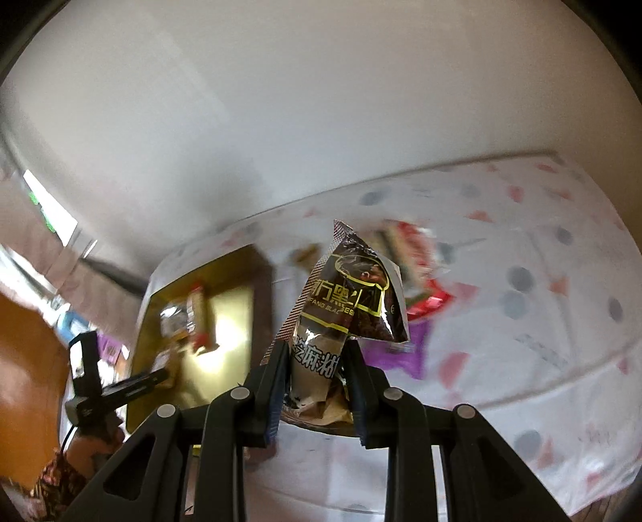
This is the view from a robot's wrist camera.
How far does the point at 353,289 lie from the point of view of this shot, in cm? A rough figure will do. Just the number.
10

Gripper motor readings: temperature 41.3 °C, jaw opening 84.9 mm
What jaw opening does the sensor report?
The reported jaw opening is 84.9 mm.

How far is the point at 353,289 to the point at 460,166, in cm? A rough figure will do. Just the number.
35

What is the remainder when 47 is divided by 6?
The remainder is 5.

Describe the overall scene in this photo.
A black gripper is holding a brown and black snack packet above a table covered with a patterned white cloth. A gold-coloured tray with a few small wrapped items sits to the left, and red and purple packets lie behind the held one. A plain pale wall fills the background, and part of a person's hand with another black device shows at the lower left.

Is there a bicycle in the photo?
No, there isn't.

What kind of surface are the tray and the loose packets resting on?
A table with a patterned white cover

The point at 153,315 vs the point at 459,182, which is nearer the lens?
point at 459,182

